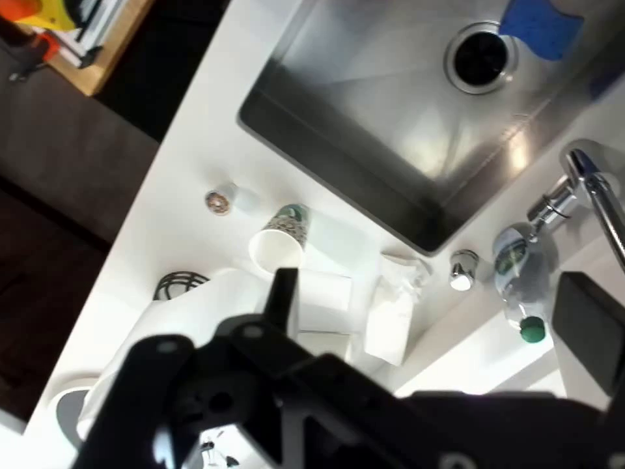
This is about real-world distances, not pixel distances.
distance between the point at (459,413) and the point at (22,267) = 217.5 centimeters
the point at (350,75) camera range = 86.1 centimeters
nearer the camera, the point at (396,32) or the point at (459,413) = the point at (459,413)
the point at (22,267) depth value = 192.9 centimeters
